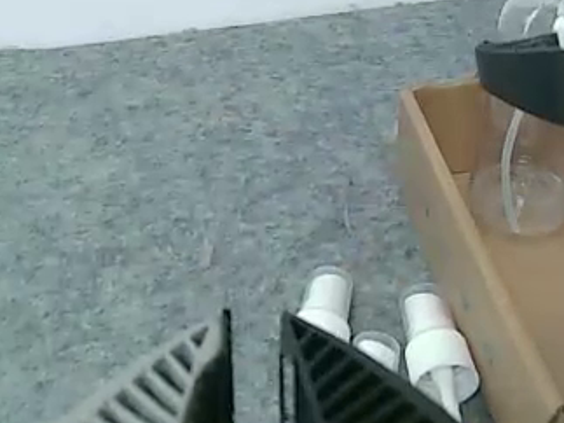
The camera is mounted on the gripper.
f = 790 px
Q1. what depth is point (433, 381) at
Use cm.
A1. around 26.3 cm

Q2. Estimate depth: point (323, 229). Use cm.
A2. around 36.7 cm

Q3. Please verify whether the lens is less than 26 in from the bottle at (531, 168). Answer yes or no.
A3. yes

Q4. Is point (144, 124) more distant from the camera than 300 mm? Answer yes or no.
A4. yes

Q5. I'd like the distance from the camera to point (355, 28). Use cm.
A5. around 48.8 cm

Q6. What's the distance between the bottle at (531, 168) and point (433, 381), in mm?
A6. around 116 mm

